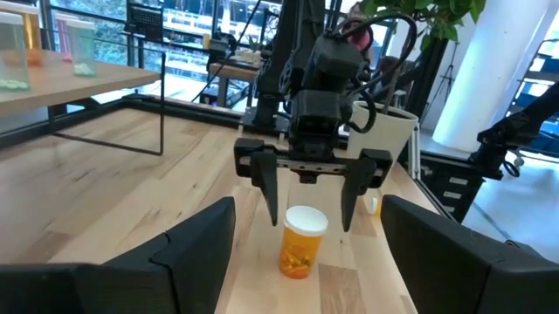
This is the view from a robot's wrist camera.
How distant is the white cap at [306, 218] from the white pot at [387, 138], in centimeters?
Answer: About 32.7 centimeters
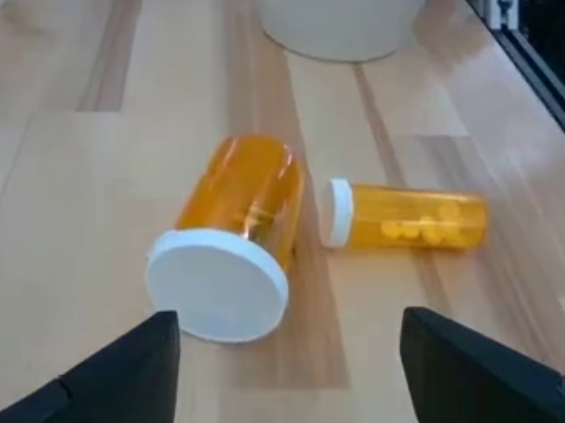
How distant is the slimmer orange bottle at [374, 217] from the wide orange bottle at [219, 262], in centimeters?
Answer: About 7.5 centimeters
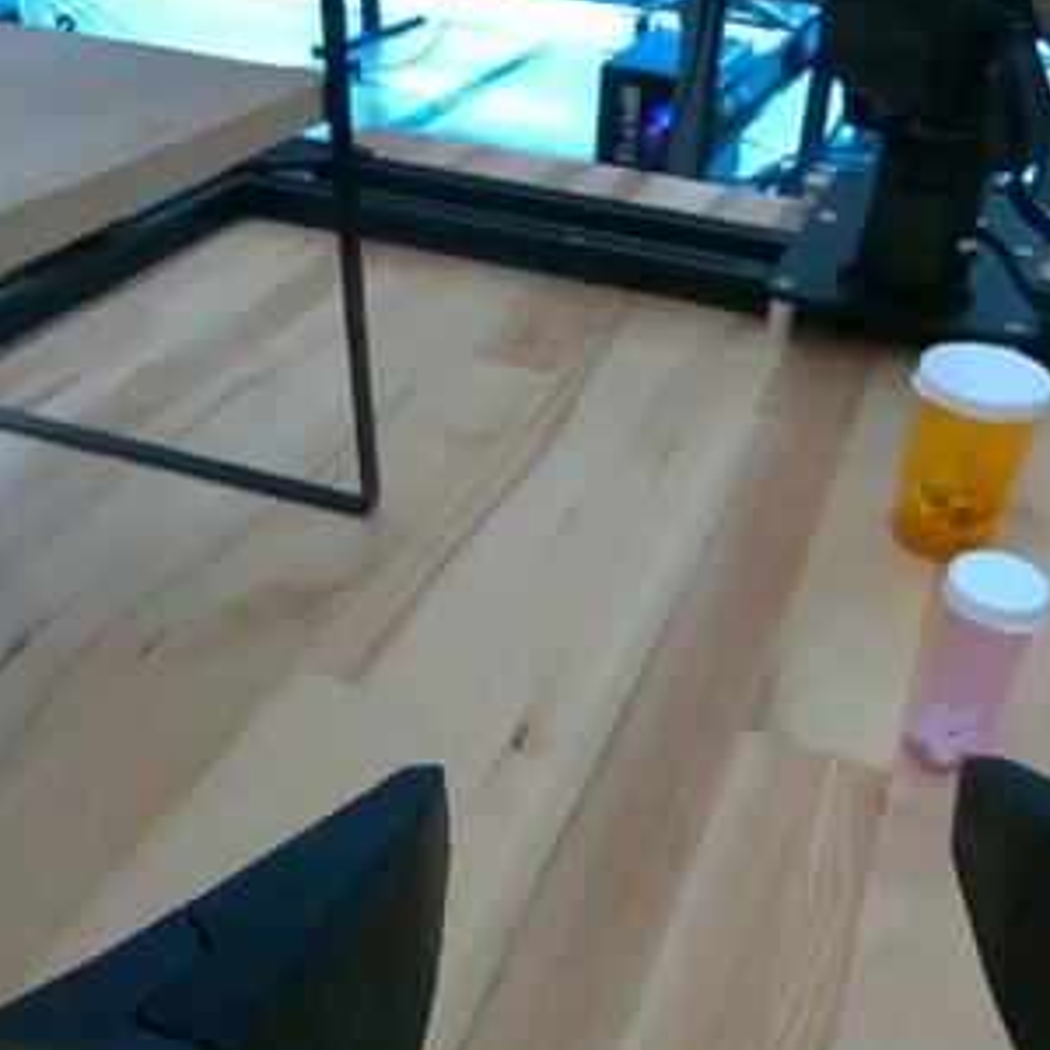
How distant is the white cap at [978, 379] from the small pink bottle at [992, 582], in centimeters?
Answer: About 11.6 centimeters
